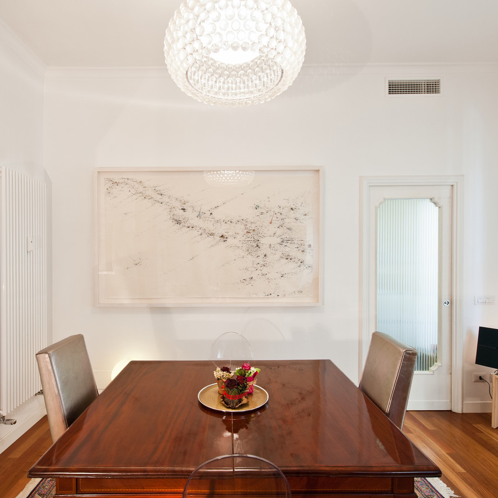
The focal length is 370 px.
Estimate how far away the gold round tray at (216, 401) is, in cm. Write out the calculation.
Endpoints: (197, 397), (268, 399)
Physical size ≈ 31.9 cm
Size in pixels = √((268 - 197)² + (399 - 397)²) = 71 px
Depth = focal length × physical size / size in pixels = 370 × 31.9 / 71 = 166.2 cm
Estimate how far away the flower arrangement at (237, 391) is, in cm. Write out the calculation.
Endpoints: (237, 376), (237, 406)
Physical size ≈ 13.0 cm
Size in pixels = 406 - 376 = 30 px
Depth = focal length × physical size / size in pixels = 370 × 13.0 / 30 = 160.3 cm
